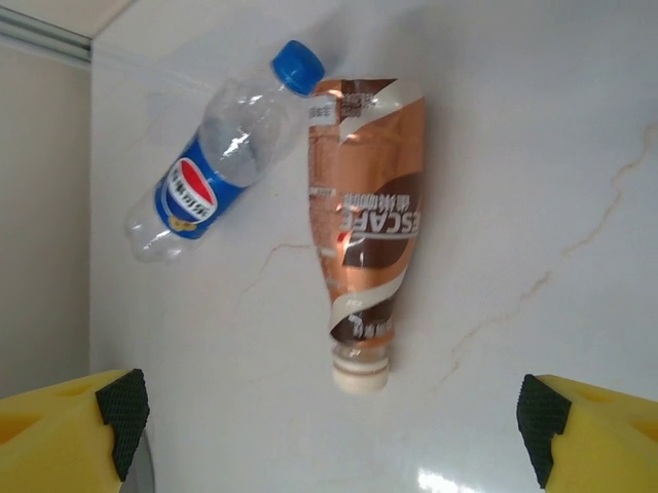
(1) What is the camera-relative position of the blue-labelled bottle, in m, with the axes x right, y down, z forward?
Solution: -0.049, -0.086, 0.270
